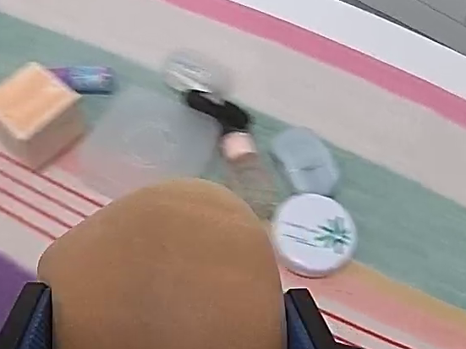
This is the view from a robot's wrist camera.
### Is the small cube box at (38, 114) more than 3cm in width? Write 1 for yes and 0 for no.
1

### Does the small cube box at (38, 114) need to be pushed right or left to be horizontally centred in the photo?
right

